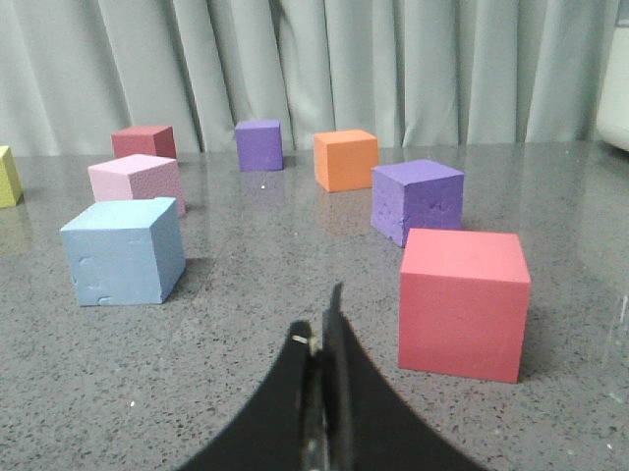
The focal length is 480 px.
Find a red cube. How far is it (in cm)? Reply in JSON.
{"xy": [466, 280], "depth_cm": 23.7}
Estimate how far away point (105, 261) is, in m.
0.334
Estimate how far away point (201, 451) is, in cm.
6.6
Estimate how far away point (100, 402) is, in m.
0.253
